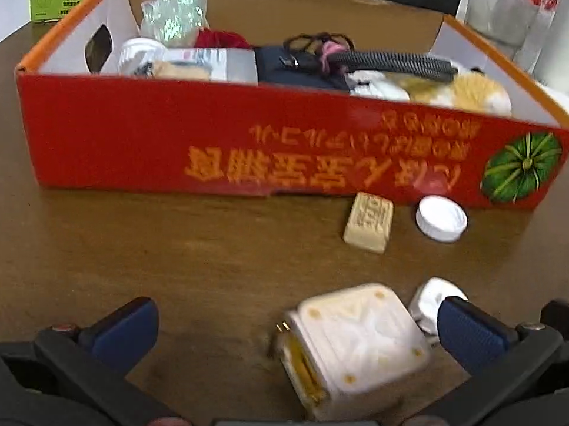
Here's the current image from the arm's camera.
**How wide is the biscuit-like block @ (369, 219) from the gripper's point of view? Use inches.**
0.9

**Estimate the camera's range to the biscuit-like block @ (369, 219). Use inches.**
9.0

**Which one is farther, camera-wise: the white cap @ (442, 219) or the red box @ (95, 131)?**
white cap

